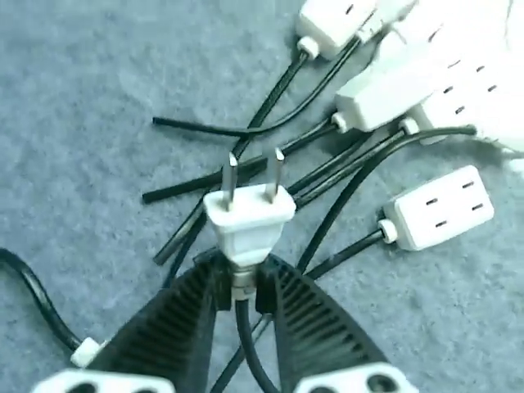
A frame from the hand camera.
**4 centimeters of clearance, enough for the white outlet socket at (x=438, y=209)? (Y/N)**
Y

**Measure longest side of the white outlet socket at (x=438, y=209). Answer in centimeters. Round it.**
5 centimeters

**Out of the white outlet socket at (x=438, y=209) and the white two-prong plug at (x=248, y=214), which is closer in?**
The white two-prong plug

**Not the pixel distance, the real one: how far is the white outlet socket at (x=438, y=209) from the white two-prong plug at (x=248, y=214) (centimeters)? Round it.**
12 centimeters

